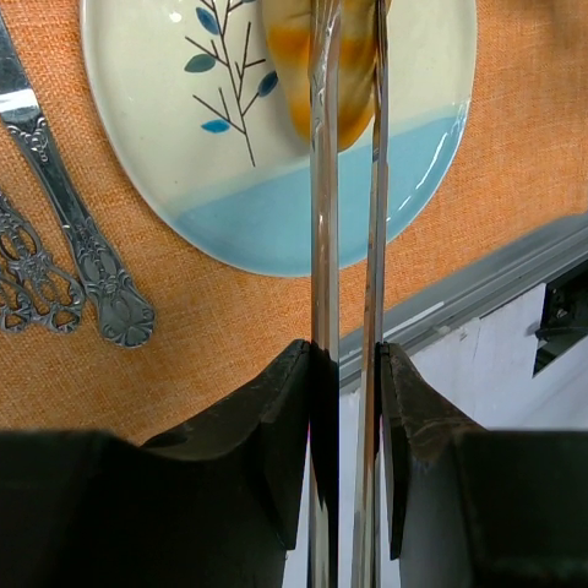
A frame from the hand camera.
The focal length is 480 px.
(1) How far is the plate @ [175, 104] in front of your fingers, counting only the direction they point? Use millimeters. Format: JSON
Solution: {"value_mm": 110}
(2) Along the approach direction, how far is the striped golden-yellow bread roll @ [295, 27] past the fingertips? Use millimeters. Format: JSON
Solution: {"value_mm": 132}
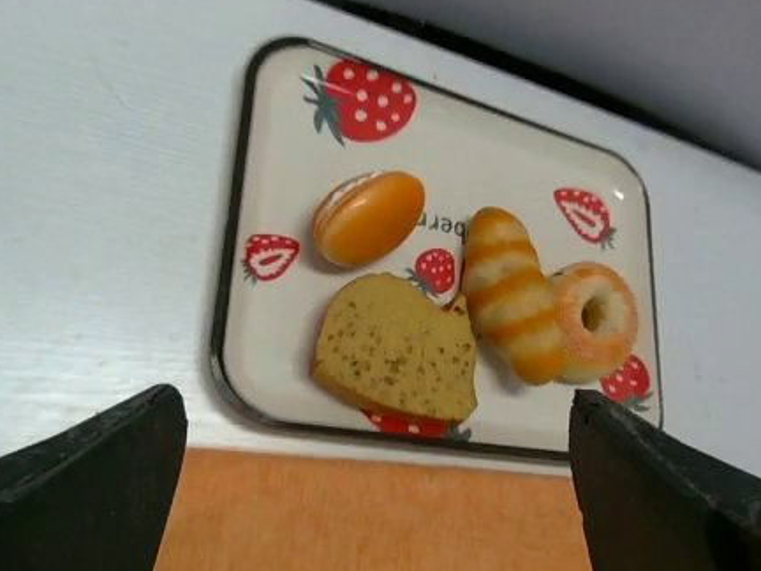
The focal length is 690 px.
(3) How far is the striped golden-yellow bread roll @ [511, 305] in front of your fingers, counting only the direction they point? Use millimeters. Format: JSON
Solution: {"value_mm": 223}
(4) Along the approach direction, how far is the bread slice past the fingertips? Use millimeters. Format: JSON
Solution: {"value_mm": 179}
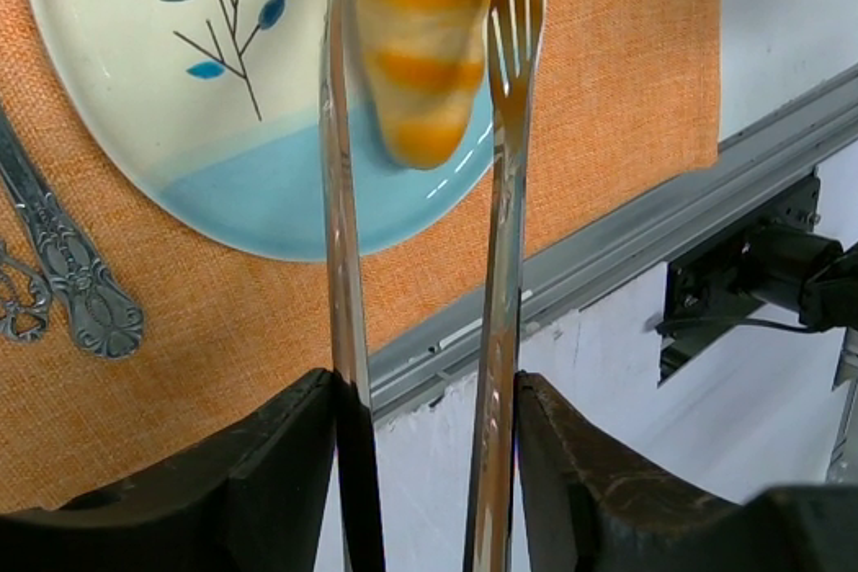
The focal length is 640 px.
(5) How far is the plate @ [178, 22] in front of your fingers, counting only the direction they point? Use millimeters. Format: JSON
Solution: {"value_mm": 130}
